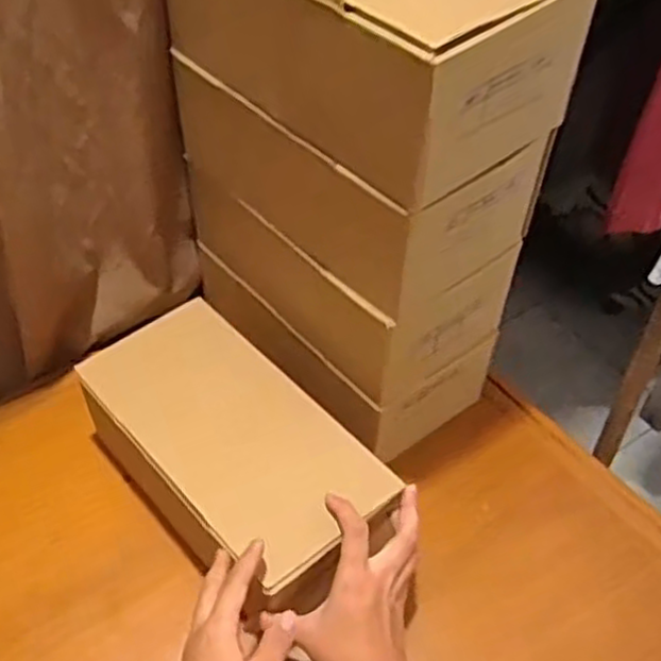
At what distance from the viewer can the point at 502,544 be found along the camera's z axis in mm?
667

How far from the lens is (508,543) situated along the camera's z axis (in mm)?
669

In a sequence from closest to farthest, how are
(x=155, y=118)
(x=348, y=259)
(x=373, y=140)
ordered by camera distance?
(x=373, y=140) < (x=348, y=259) < (x=155, y=118)

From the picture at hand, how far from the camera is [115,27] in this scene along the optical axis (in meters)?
0.582

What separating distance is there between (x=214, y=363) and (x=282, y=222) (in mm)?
134

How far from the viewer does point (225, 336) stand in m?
0.684

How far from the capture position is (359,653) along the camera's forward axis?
504mm

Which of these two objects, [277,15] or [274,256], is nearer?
[277,15]

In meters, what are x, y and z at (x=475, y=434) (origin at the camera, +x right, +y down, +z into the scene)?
(0.135, 0.100, 0.746)

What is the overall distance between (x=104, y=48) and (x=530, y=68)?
1.010 ft

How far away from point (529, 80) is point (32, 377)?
1.775 ft

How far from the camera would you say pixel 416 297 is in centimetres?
56.1

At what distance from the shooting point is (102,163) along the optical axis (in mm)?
668

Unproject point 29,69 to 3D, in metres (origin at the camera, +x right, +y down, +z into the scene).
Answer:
(-0.222, -0.190, 0.580)

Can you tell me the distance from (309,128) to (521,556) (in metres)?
0.388

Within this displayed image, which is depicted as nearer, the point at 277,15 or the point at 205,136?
the point at 277,15

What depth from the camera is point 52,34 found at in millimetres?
584

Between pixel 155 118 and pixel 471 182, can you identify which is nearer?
pixel 471 182

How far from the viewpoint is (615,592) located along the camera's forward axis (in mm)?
635

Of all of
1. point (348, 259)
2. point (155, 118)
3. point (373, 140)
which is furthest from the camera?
point (155, 118)

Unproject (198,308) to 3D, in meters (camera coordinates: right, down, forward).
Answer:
(-0.121, -0.019, 0.703)

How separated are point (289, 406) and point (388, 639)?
206mm

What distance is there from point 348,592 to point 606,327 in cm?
139.6
